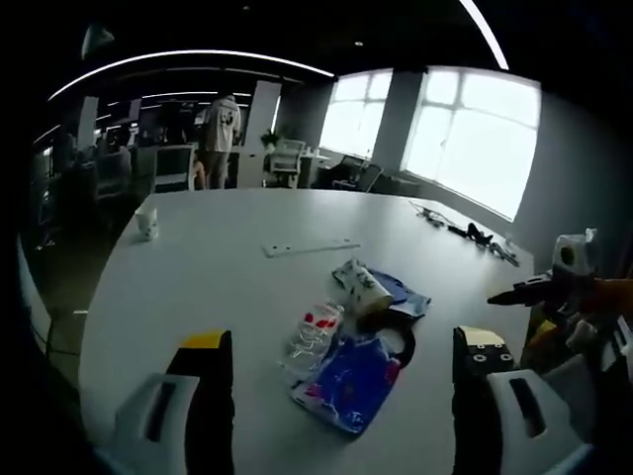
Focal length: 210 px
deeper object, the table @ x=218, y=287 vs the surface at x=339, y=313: The table @ x=218, y=287
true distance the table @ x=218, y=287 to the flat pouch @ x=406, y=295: 392 millimeters
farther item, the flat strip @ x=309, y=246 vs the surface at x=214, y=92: The surface at x=214, y=92
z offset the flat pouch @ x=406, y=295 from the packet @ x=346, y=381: 219 millimeters
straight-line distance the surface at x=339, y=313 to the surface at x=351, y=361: 76 millimeters
